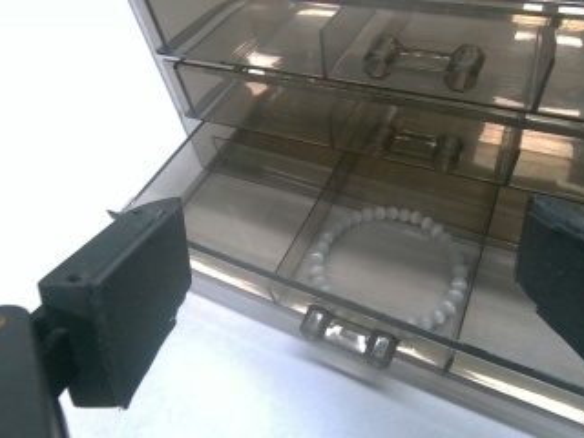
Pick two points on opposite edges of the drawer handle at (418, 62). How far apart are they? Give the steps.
Physical size ≈ 3.4 cm
Edge pixels: (364, 57), (478, 69)
Apparent size = sqrt((478 - 364)^2 + (69 - 57)^2) = 115 px
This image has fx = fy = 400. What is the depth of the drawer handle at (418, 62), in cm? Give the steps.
Depth = focal length * physical size / apparent size = 400 * 3.4 / 115 = 11.8 cm
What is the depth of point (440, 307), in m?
0.159
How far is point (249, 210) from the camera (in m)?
0.202
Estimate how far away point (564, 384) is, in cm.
11.1
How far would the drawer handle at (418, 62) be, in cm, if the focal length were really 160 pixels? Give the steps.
Depth = focal length * physical size / apparent size = 160 * 3.4 / 115 = 4.7 cm
